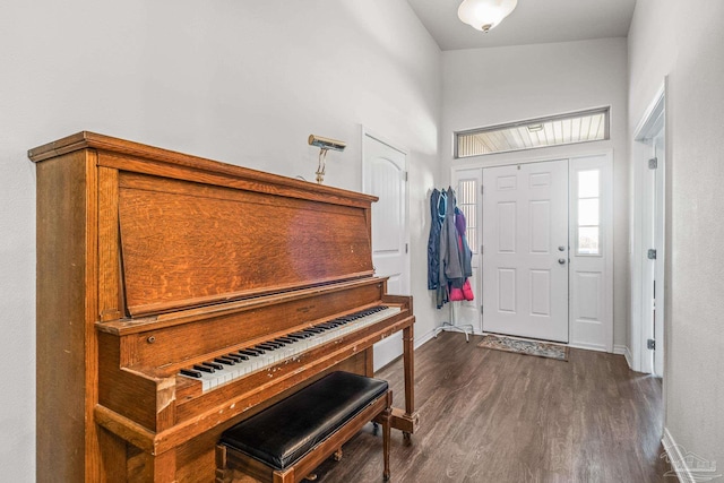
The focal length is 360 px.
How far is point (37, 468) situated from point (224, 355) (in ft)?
2.33

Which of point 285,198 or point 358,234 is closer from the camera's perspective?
point 285,198

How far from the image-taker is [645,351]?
3148mm

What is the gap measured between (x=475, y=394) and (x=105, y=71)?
2.87m

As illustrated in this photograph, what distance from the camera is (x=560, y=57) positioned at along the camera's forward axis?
3941mm

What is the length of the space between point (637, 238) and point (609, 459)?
2.05m

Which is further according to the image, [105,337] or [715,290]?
[715,290]

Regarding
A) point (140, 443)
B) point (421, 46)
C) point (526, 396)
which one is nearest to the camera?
point (140, 443)

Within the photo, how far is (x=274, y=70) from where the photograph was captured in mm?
2102

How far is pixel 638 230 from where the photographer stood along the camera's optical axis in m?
3.15

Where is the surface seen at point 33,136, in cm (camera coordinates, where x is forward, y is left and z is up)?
(119, 108, 35)

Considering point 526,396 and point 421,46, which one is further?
point 421,46

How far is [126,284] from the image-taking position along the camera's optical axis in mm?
1042

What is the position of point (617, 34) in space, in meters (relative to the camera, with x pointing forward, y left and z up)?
(3.63, -2.56, 2.08)

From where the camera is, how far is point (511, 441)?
6.78 feet

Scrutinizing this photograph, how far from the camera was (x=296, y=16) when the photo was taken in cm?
225

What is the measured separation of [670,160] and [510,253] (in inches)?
91.8

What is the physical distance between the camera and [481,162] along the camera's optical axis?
4.38m

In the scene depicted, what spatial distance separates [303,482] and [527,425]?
1401mm

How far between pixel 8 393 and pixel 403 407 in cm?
198

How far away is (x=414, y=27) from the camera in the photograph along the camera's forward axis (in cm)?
381

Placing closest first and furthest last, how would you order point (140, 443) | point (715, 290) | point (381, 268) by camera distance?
point (140, 443), point (715, 290), point (381, 268)

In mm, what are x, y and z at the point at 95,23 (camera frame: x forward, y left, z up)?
(1336, 984, 806)
